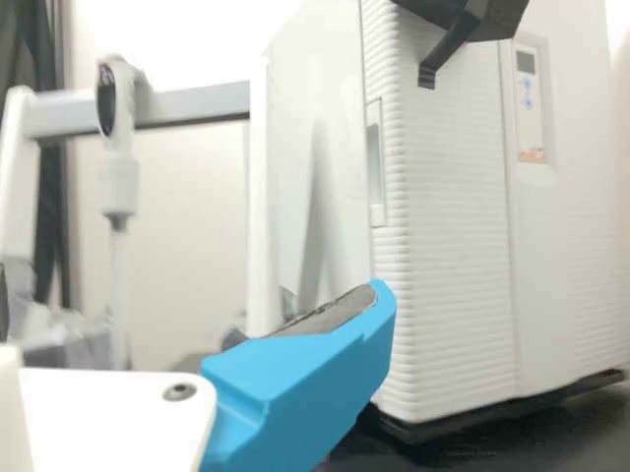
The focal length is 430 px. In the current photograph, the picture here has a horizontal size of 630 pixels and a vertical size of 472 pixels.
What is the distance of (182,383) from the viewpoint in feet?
0.232

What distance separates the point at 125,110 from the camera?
0.402 m

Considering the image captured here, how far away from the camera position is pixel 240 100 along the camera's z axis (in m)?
0.406

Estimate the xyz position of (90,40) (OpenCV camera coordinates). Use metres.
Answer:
(-0.651, -0.556, 1.235)

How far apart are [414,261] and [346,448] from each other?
0.191 metres

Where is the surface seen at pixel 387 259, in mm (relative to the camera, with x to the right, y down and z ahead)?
(59, 20, 370)

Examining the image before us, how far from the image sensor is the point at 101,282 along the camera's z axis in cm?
128.7

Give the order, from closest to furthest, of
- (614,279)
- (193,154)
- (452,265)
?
(452,265) → (614,279) → (193,154)

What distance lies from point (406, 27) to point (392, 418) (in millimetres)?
334

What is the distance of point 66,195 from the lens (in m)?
1.303

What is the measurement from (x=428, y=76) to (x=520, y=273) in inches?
7.97

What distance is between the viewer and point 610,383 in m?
0.486

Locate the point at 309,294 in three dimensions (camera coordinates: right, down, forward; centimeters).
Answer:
(-1.1, 6.9, 50.0)

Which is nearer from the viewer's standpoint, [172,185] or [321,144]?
[321,144]

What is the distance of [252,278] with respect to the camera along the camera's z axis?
1.250ft

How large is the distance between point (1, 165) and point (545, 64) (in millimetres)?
540

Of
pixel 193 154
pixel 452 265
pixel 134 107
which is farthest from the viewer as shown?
pixel 193 154

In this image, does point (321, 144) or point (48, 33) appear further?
point (48, 33)

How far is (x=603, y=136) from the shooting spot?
474mm

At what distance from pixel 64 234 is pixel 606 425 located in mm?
1373

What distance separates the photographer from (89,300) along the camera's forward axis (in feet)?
4.209

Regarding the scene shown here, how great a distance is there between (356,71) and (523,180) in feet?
0.623

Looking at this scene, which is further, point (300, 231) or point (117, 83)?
point (300, 231)
